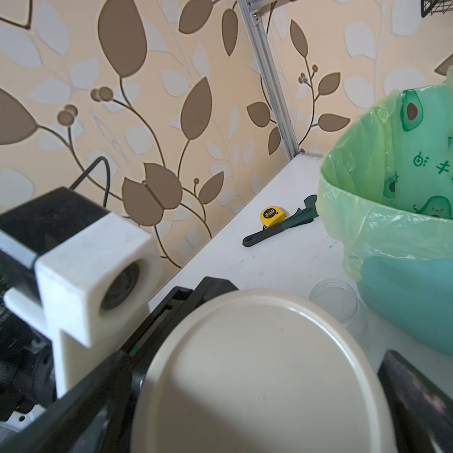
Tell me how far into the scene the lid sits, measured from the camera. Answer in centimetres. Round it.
9 centimeters
